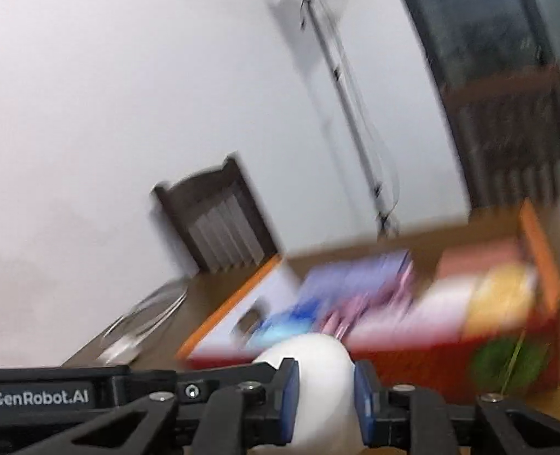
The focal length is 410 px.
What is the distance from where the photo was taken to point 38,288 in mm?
709

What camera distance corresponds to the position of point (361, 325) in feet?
1.110

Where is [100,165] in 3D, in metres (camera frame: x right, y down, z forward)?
(-0.430, -0.157, 0.904)

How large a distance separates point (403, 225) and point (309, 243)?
1.918ft

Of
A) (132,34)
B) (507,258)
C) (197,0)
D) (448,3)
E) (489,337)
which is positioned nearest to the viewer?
(489,337)

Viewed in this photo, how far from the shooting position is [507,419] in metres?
0.071

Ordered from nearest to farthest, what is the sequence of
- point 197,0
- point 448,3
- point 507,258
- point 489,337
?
point 489,337 → point 507,258 → point 197,0 → point 448,3

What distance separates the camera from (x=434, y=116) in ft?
5.824

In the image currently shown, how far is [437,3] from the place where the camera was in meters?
1.644

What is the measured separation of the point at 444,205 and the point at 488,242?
5.212 feet

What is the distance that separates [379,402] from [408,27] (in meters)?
1.955

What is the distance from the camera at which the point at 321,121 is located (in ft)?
6.550

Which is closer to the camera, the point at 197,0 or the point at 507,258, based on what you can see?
the point at 507,258

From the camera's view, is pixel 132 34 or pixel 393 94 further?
pixel 393 94

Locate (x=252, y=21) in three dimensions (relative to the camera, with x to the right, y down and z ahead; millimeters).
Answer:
(-145, -921, 1653)

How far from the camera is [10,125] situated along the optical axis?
705 millimetres

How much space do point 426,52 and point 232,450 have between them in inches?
78.92

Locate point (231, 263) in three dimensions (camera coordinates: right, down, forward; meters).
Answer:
(-0.136, 0.100, 1.138)

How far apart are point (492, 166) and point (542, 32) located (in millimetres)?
772

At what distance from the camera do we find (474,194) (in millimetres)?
1161

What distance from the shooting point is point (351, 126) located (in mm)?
1761

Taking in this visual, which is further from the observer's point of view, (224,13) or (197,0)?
(224,13)

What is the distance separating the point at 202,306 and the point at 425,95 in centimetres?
153.7
